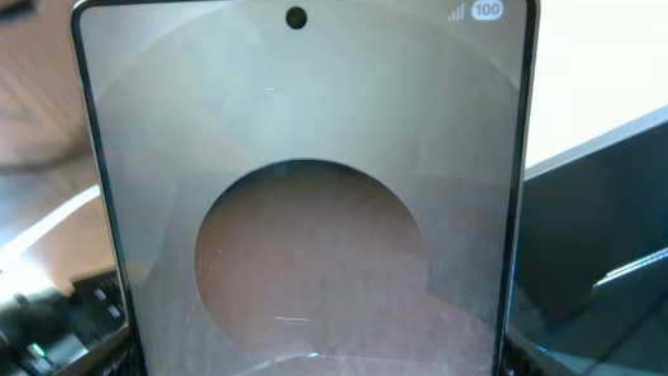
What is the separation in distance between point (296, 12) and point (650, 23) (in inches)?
18.70

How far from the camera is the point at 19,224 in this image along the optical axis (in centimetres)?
44.3

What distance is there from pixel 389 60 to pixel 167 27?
1.62 inches

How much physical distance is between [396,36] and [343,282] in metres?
0.050

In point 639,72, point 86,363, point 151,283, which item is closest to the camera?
point 86,363

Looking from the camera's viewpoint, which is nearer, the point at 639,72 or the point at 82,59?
the point at 82,59

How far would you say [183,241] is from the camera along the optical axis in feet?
0.286

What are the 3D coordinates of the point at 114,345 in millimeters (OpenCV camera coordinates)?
(-41, 30, 76)

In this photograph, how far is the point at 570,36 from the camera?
0.483 meters

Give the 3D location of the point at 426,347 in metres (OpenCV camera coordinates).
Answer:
(0.021, 0.036, 0.093)

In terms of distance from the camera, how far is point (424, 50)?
0.252ft

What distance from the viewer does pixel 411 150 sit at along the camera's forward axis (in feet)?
0.267

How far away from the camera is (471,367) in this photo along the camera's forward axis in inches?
3.70

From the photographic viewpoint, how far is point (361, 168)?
82mm

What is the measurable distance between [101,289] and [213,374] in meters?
0.356

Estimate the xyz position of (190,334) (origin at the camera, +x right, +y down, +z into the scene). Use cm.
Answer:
(-3.3, 3.3, 9.2)

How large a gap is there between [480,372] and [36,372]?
45.7cm

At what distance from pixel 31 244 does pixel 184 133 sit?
0.477m

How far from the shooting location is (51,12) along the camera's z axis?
1.049 feet

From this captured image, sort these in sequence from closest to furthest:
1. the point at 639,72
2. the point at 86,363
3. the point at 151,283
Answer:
the point at 86,363
the point at 151,283
the point at 639,72

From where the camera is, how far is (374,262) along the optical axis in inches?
3.48

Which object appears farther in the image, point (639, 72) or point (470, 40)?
point (639, 72)
